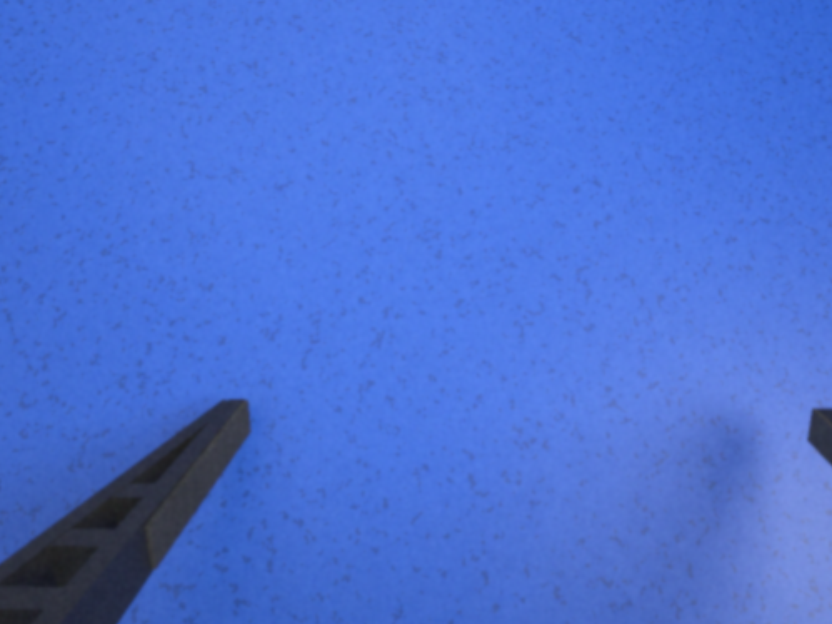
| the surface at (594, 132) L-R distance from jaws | right by 0.8 inches |
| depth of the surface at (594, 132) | 6.1 inches |
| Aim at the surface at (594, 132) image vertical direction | up |
